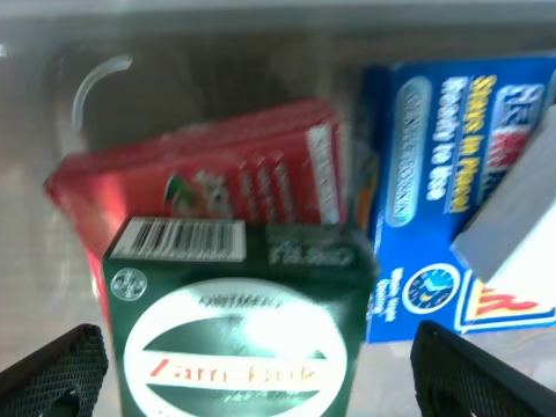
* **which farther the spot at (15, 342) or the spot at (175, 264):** the spot at (15, 342)
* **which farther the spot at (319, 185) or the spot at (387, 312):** the spot at (387, 312)
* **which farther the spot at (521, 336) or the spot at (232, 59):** the spot at (521, 336)
